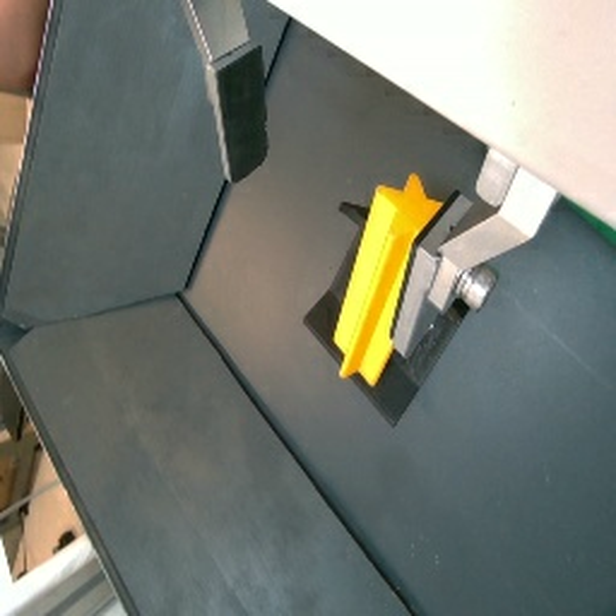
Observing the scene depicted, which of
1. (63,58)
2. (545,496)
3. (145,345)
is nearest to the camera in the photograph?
(545,496)

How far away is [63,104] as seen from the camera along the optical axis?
0.406 m

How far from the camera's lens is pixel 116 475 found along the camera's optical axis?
1.420 feet

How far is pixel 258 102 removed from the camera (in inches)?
5.67

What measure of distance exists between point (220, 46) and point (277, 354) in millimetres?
341

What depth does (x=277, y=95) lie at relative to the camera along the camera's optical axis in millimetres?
422

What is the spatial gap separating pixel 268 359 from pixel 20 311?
33.7 centimetres

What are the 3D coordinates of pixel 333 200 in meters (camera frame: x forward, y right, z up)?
(0.400, 0.034, 0.085)

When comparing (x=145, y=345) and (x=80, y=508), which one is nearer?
(x=80, y=508)

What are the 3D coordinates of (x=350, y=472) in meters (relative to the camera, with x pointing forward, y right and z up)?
(0.417, 0.055, -0.138)

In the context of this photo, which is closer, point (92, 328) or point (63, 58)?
point (63, 58)

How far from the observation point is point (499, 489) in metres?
0.343

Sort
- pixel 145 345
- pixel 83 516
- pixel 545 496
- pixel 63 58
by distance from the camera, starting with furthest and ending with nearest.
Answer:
pixel 145 345
pixel 83 516
pixel 63 58
pixel 545 496

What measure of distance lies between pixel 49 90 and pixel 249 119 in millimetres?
377

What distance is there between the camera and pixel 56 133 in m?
0.417

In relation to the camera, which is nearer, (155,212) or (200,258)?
(155,212)

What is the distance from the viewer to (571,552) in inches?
12.53

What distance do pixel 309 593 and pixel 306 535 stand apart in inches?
1.65

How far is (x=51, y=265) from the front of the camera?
0.474 metres

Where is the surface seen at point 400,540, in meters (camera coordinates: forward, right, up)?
(0.394, 0.105, -0.184)

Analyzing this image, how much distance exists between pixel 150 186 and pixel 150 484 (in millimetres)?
264

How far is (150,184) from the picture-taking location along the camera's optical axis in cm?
45.0

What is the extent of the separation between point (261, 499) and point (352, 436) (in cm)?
11.7
